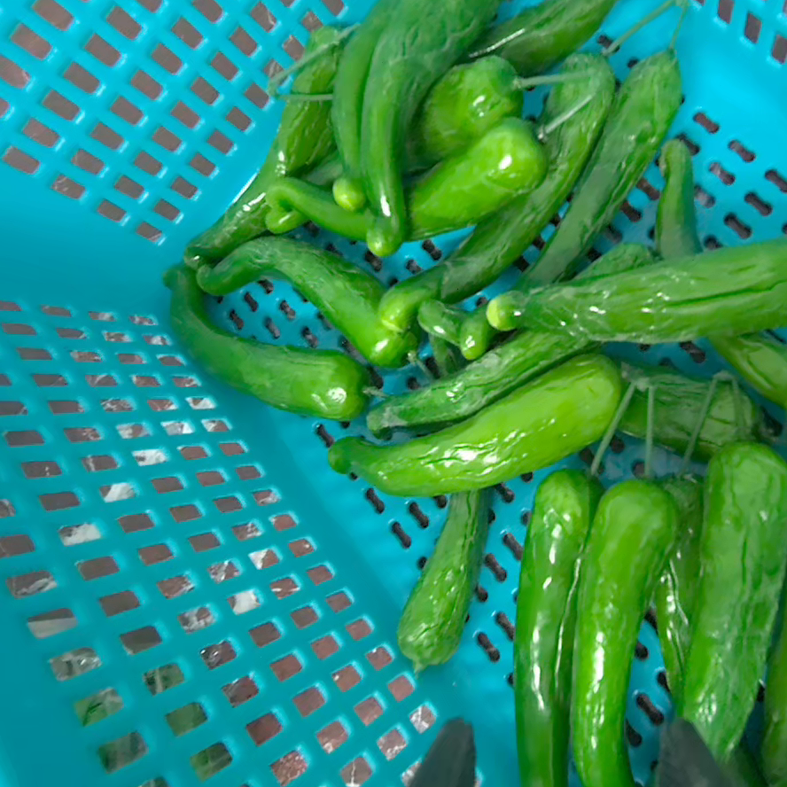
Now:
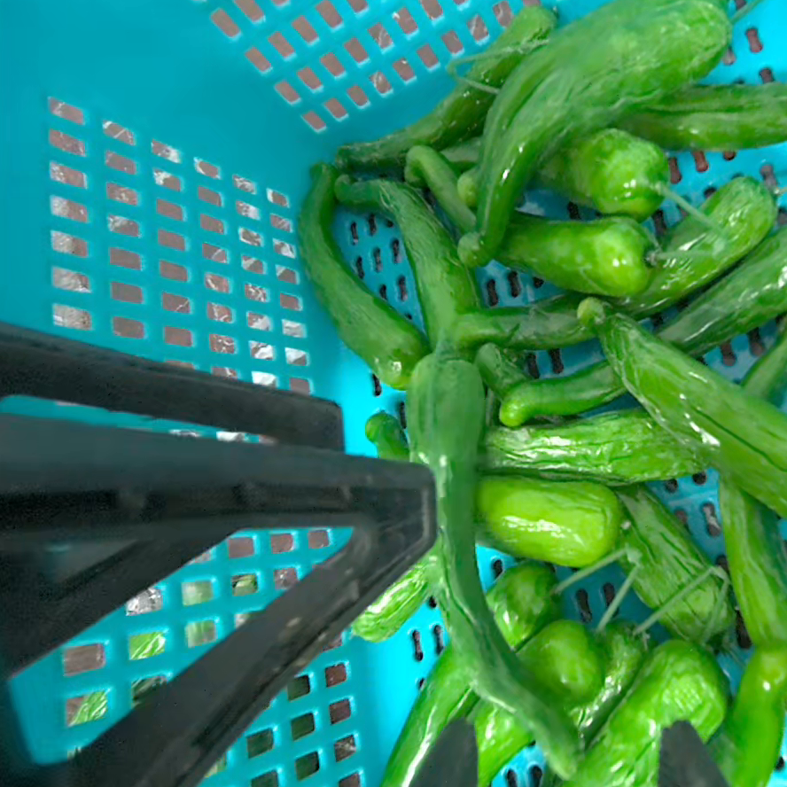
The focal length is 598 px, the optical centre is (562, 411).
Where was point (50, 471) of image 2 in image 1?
moved
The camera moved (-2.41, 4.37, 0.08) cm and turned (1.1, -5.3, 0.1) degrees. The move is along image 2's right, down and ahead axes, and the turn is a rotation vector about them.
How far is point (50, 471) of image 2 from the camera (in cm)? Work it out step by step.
In image 1: it moved, so can't triangulate
Depth by eye: about 7.6 cm
